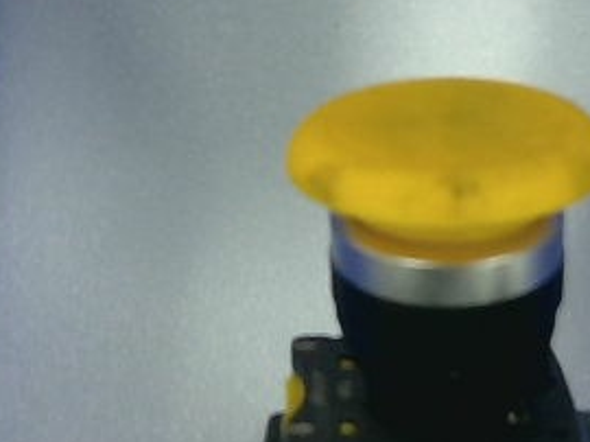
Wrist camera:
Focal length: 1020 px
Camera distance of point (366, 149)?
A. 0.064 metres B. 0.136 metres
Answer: B. 0.136 metres
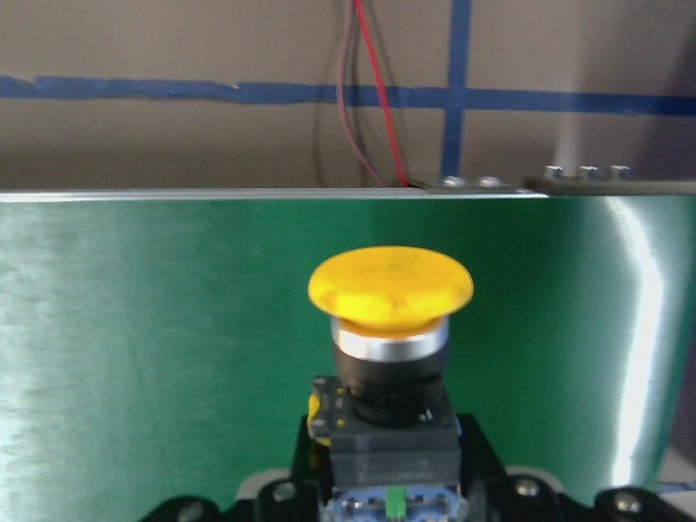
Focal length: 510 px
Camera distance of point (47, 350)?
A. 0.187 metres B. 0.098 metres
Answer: A. 0.187 metres
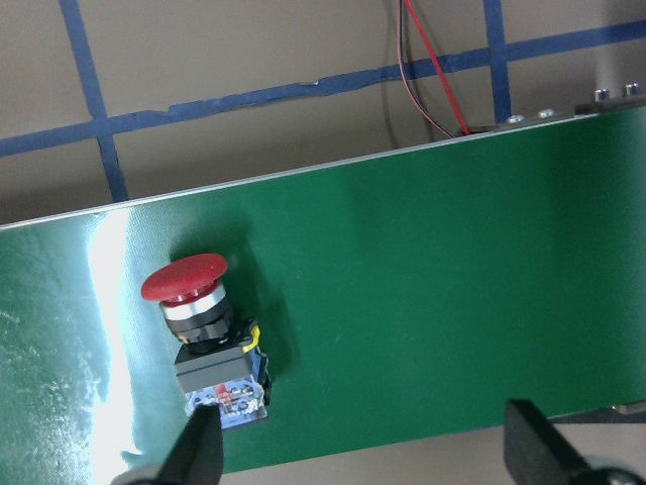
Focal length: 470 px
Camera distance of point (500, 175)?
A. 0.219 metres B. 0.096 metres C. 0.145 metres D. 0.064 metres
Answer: A. 0.219 metres
